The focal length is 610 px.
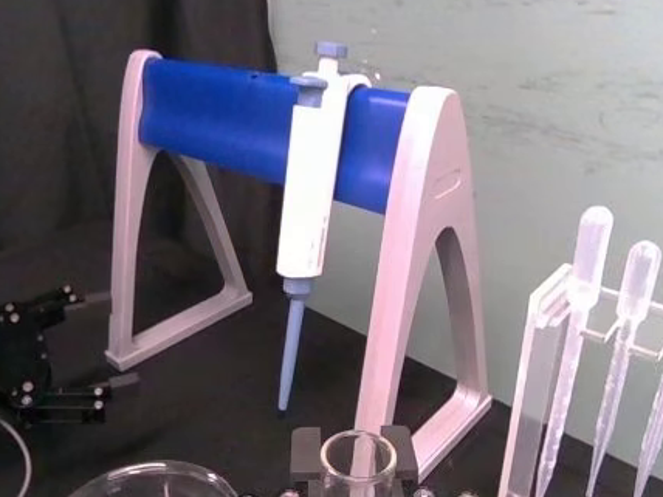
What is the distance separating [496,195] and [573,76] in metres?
0.180

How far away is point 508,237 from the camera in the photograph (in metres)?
0.811

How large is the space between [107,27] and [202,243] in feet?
1.226

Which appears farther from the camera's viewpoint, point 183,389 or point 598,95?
point 598,95

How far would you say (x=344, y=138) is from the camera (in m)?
0.364

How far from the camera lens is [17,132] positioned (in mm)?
765

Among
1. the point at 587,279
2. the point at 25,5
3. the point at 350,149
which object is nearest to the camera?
the point at 587,279

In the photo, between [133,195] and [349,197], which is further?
[133,195]

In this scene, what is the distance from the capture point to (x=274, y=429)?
49.5 centimetres

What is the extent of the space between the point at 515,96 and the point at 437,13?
14.3 cm

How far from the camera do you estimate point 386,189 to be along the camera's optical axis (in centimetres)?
35.1

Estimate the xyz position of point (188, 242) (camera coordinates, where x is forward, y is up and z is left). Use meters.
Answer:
(1.006, 0.010, 0.239)

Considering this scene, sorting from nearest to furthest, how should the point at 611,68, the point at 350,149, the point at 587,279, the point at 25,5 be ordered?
the point at 587,279 → the point at 350,149 → the point at 611,68 → the point at 25,5

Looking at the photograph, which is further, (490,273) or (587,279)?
(490,273)

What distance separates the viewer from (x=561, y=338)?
12.96 inches

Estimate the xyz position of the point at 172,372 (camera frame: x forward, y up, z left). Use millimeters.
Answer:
(557, -115, 147)

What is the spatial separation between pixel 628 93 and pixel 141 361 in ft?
1.836

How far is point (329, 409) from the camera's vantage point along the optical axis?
518 millimetres

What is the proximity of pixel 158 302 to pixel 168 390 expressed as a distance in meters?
0.154

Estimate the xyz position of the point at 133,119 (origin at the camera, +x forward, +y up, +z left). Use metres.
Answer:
(0.497, 0.106, 0.163)

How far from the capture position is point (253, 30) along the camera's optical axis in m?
0.919

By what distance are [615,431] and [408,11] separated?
60.7 cm

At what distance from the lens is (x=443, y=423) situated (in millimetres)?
479
